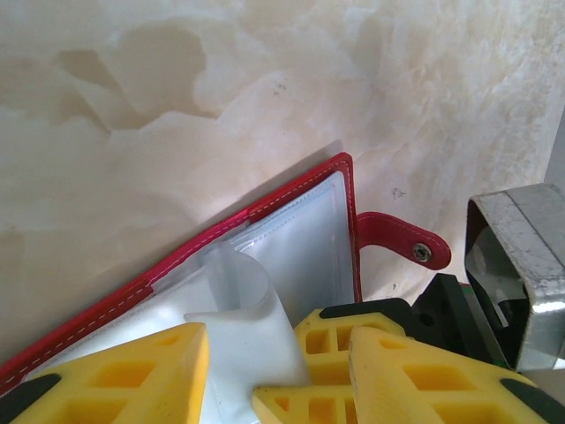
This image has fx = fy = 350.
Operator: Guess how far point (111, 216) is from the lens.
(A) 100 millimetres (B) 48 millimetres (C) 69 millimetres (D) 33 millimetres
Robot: (A)
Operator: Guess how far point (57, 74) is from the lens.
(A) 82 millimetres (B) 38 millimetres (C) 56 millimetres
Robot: (A)
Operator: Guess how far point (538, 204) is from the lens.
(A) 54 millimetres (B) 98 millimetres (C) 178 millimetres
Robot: (B)
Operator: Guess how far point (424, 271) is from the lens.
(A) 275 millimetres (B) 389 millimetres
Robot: (A)
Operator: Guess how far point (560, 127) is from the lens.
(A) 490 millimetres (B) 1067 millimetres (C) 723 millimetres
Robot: (A)
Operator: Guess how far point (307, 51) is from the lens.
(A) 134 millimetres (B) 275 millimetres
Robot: (A)
